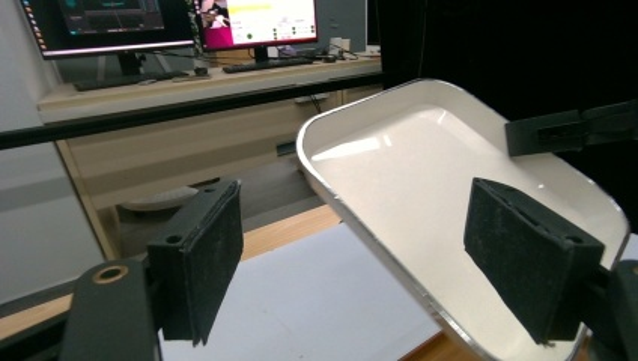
1. What is the true 3D distance from the spot at (113, 274) to the plate at pixel (422, 172)?
My estimate is 17.3 centimetres.
2. camera to the spot at (617, 118) distance pls
Estimated at 16.5 centimetres.
3. When you look at this photo, can you tell me which of the two, the plate at pixel (422, 172) or the spot at (250, 227), is positioned farther away from the camera that took it?
The spot at (250, 227) lies farther out.
4. Guess how far the spot at (361, 340) is from the lens.
The spot at (361, 340) sits about 30.4 centimetres away.
5. I want to know how far the spot at (113, 274) is from the camera.
About 6.3 centimetres.
6. Tell me by how much the spot at (146, 97) is farther from the camera than the spot at (393, 200).
95.9 centimetres, approximately.
7. what depth is the spot at (178, 158) at
I'd estimate 130.7 centimetres.
8. how far the spot at (250, 227) from the spot at (361, 340)
137.9 centimetres or so.
